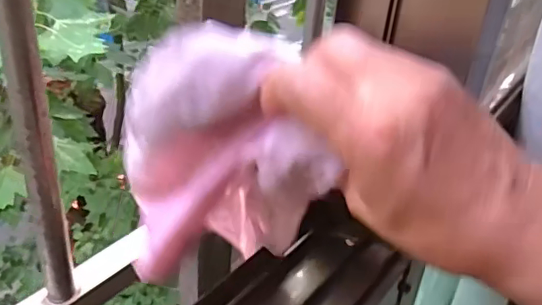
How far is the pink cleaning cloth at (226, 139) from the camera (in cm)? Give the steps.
Opposite edges: (242, 29), (244, 258)
Physical span ≈ 11.8 cm
Apparent span = √((244 − 242)² + (258 − 29)²) = 229 px
Focal length ≈ 530 px
Distance = focal length × physical span / apparent span = 530 × 11.8 / 229 = 27.3 cm
